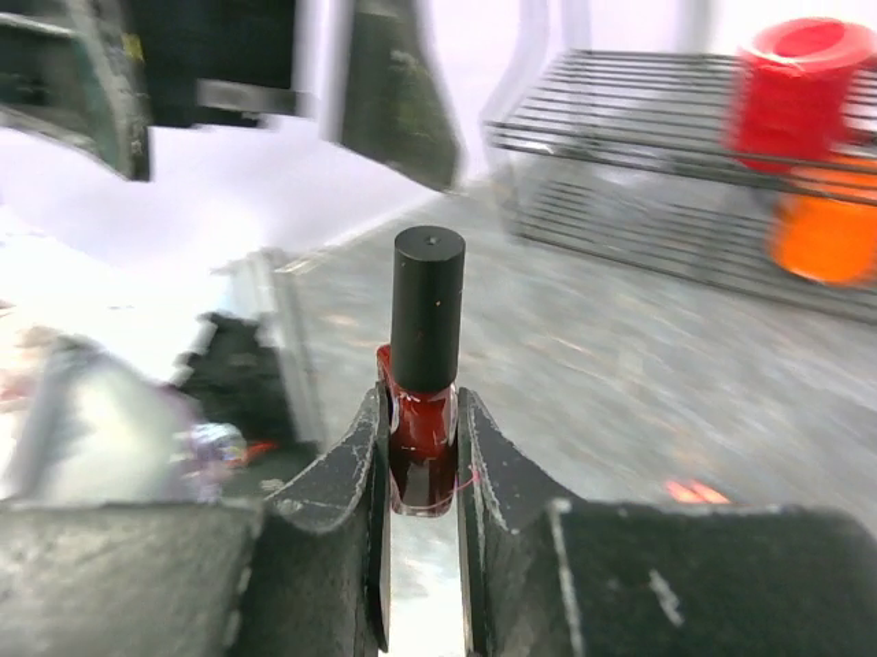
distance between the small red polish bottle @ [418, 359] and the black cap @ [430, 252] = 1 in.
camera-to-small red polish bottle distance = 5 in.
